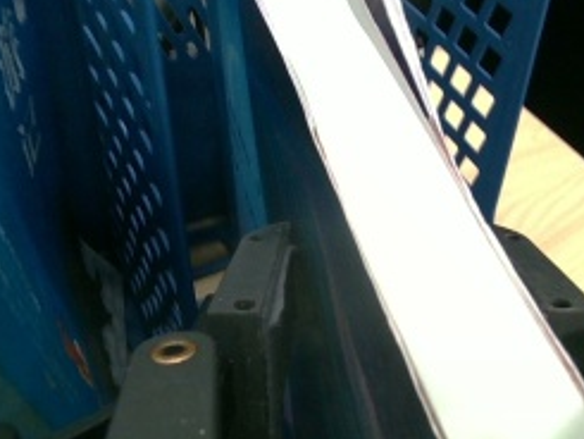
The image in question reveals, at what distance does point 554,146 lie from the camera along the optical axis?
0.520m

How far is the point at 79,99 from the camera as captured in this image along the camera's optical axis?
23.9 cm

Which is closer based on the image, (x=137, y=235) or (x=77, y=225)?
(x=137, y=235)

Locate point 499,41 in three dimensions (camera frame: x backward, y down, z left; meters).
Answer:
(-0.236, -0.083, -0.097)

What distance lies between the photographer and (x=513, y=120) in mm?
241

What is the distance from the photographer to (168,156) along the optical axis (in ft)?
0.520

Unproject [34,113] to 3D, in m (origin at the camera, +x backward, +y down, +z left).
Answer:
(-0.199, -0.039, 0.095)

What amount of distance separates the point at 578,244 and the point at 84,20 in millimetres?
408

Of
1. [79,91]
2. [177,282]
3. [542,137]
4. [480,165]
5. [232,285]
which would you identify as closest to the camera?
[232,285]

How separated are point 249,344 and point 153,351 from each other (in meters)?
0.014

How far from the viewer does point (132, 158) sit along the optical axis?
20.4 cm

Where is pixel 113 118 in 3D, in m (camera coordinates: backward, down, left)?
(-0.213, -0.040, 0.071)

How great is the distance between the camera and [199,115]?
0.978 ft

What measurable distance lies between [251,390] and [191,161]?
10.20 inches

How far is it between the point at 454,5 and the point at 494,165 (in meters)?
0.082

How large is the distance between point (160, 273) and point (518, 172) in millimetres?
383

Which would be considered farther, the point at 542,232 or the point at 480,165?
the point at 542,232

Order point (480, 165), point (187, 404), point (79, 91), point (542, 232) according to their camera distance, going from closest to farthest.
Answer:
point (187, 404) < point (79, 91) < point (480, 165) < point (542, 232)

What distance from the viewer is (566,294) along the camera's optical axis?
75 millimetres

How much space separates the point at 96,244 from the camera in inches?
12.05

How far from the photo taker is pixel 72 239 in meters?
0.277

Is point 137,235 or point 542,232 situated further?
point 542,232

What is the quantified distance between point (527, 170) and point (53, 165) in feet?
1.366
